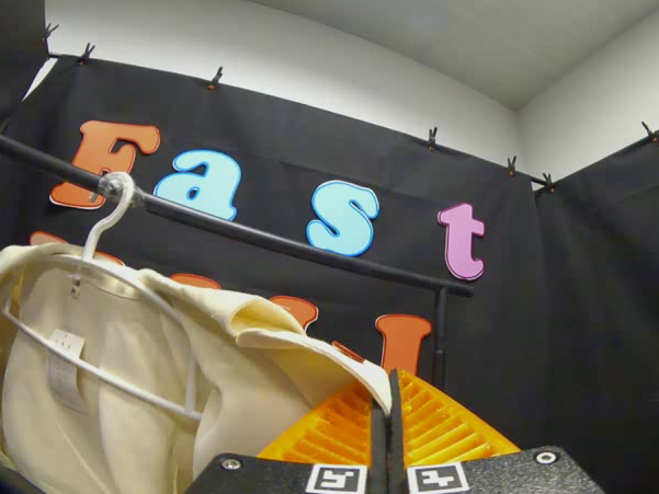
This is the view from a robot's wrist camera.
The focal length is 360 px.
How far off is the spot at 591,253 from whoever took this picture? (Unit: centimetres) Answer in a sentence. The distance from the camera to the spot at 591,253 is 102.2 cm.
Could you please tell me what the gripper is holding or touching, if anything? The gripper appears to be pinching the edge of the cream-coloured garment.
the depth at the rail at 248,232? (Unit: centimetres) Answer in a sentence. The distance from the camera to the rail at 248,232 is 34.1 cm.
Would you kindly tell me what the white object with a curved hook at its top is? A clothes hanger.
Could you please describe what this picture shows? A gripper with orange fingers is at a cream-coloured garment on a white hanger, which hangs from a dark rail in front of black curtains decorated with colourful letters.
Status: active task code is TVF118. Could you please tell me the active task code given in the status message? The active task code is TVF118.
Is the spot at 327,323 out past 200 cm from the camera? No
